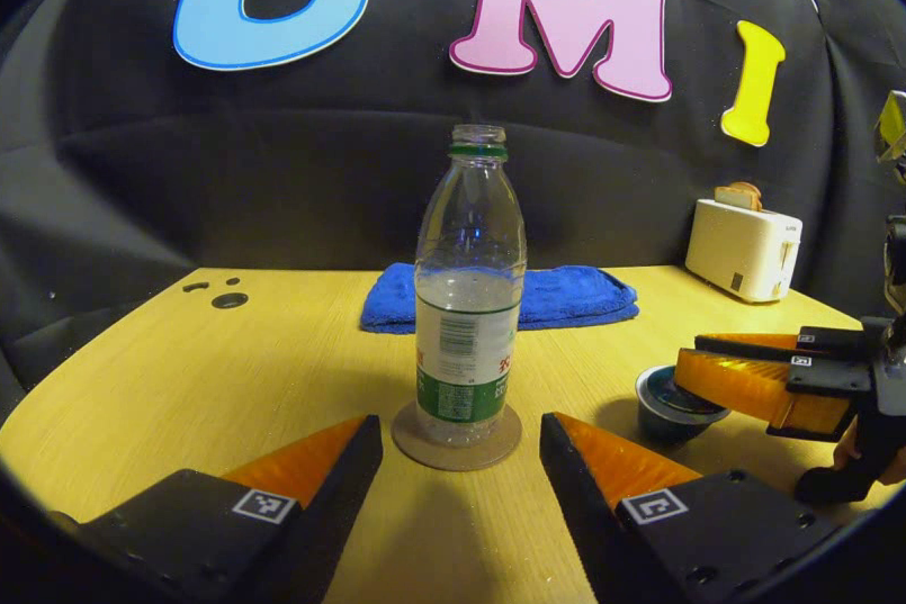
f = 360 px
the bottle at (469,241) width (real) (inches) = 2.3
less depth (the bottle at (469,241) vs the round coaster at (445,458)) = bottle
